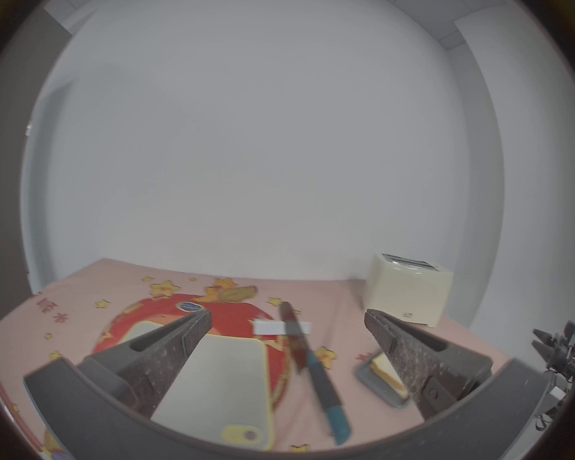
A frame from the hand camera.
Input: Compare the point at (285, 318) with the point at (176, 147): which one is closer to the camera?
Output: That's the point at (285, 318).
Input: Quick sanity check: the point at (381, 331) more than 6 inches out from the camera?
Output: nope
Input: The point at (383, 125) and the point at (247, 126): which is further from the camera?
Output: That would be the point at (383, 125).
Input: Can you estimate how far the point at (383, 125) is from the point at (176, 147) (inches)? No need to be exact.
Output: Straight line: 29 inches.
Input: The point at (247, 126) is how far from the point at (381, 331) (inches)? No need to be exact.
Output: Best guess: 22 inches.
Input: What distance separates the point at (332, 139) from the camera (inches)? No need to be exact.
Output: I'd estimate 20 inches.
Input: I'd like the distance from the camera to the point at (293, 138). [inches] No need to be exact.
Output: That's 19 inches.
